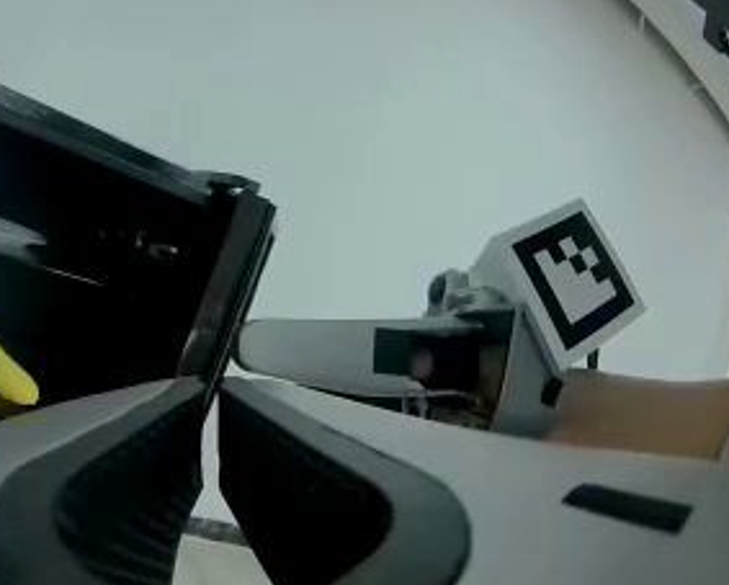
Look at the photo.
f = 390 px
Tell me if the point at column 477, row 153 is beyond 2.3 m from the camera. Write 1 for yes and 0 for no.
0
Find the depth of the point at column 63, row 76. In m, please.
About 0.70 m.
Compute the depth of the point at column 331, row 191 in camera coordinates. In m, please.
1.17 m, roughly.
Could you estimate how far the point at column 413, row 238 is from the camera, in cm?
It's about 133 cm away.
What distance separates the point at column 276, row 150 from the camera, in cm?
106 cm, roughly.
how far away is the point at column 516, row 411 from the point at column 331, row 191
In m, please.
About 1.07 m.
